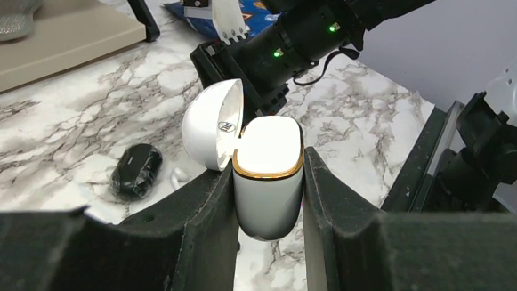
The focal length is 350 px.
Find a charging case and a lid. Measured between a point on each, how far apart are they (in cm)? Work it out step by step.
Charging case: pixel (265, 153), depth ≈ 11.1 cm
Lid: pixel (212, 122), depth ≈ 10.2 cm
Gap across the image ≈ 1.8 cm
Depth gap = 11.1 - 10.2 = 0.9 cm
Distance = sqrt(gap across the image^2 + depth gap^2) = sqrt(1.8^2 + 0.9^2) = 2.0 cm
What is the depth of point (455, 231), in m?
0.03
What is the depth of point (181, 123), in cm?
44.0
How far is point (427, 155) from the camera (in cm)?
56.4
